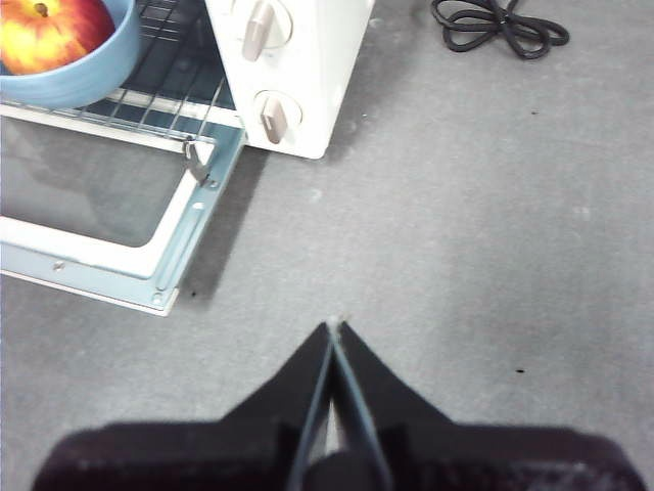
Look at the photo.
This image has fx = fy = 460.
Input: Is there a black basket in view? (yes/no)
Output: No
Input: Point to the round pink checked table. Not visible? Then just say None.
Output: None
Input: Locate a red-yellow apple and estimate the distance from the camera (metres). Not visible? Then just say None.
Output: (x=46, y=31), 0.279m
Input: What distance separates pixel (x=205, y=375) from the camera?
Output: Its depth is about 0.330m.
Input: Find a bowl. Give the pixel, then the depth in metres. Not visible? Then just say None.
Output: (x=93, y=72), 0.289m
